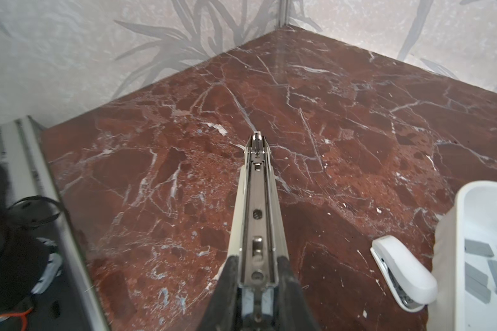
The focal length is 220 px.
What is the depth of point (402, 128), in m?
0.38
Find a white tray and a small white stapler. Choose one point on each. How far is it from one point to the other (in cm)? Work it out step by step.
White tray: at (496, 215), depth ≈ 23.8 cm
Small white stapler: at (412, 282), depth ≈ 19.3 cm
Gap in the image plane ≈ 13.3 cm
Depth gap = 23.8 - 19.3 = 4.5 cm
Total distance = √(gap in the image plane² + depth gap²) = √(13.3² + 4.5²) = 14.0 cm
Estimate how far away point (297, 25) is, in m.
0.74
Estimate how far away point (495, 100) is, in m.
0.43
